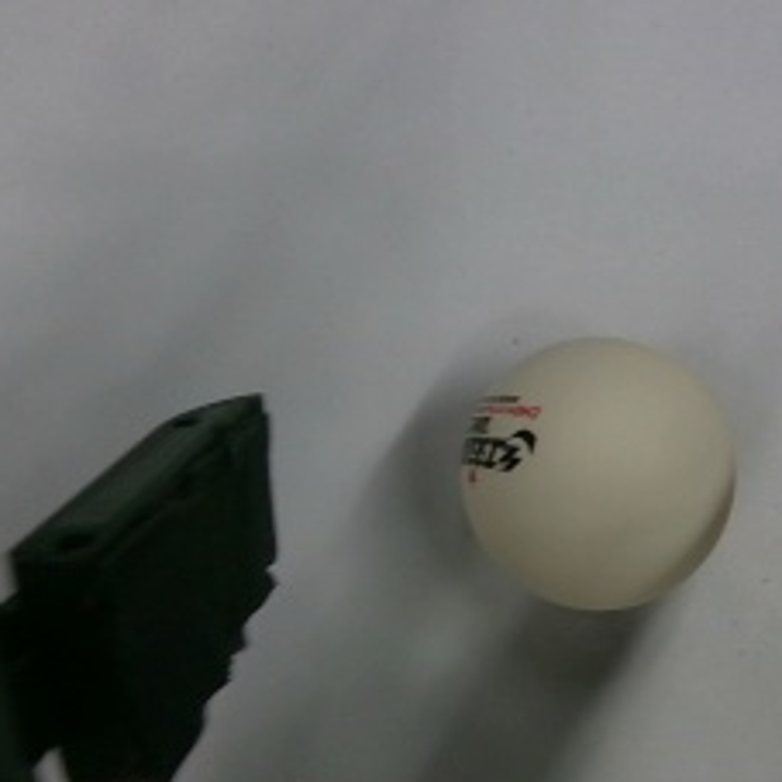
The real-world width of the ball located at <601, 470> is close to 0.04m.
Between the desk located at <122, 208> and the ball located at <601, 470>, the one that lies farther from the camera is the desk.
